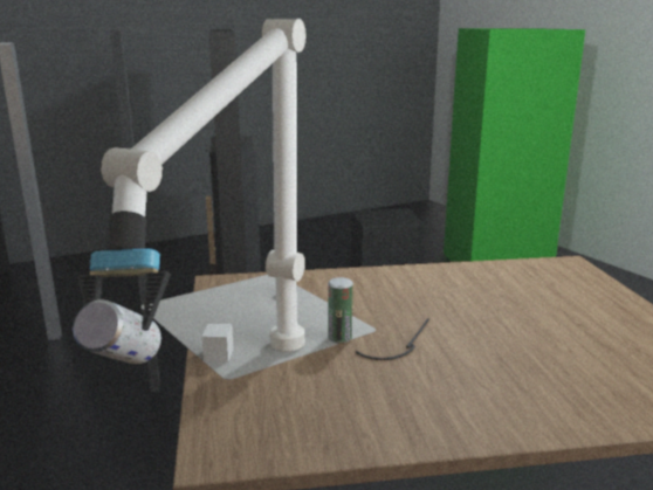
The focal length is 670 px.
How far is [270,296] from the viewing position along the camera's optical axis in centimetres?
167.2

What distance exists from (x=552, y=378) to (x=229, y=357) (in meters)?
0.65

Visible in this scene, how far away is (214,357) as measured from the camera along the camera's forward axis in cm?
134.3

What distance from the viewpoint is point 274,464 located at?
1.03 metres

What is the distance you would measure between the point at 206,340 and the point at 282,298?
17.4cm

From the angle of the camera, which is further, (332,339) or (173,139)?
(332,339)

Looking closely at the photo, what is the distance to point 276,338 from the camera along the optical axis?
1.38 meters

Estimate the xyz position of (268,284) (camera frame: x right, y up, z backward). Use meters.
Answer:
(-0.152, -0.105, -1.748)

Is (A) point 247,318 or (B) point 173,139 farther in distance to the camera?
(A) point 247,318

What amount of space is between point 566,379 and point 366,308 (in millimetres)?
507

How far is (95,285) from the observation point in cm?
90.6

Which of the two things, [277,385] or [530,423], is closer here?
[530,423]

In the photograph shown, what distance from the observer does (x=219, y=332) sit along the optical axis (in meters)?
1.34

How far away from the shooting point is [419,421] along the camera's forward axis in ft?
3.74

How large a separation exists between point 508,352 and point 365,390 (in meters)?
0.34

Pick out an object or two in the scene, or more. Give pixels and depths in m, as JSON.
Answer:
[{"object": "can", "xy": [339, 310], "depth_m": 1.394}, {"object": "block", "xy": [218, 343], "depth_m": 1.333}]

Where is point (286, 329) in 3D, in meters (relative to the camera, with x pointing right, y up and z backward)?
(-0.084, -0.176, -1.384)

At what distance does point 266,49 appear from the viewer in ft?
3.84
